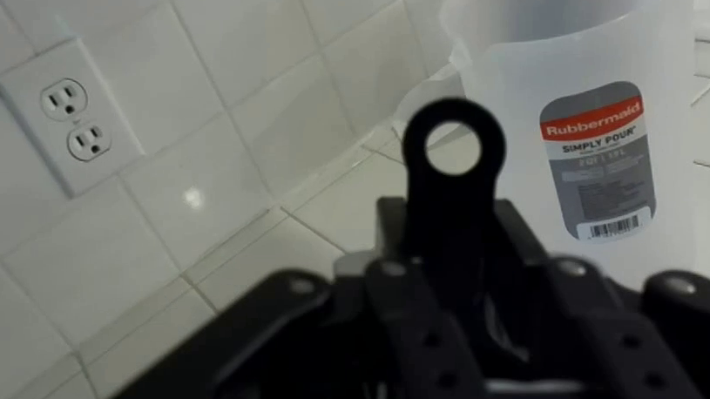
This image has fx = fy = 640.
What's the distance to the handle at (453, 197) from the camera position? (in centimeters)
15.7 cm

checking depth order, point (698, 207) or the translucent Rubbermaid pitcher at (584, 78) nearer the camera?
the translucent Rubbermaid pitcher at (584, 78)

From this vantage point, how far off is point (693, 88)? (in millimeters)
577 mm

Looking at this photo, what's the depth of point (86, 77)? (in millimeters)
490 mm

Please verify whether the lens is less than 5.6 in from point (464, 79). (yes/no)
no

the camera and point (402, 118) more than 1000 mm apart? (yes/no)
no

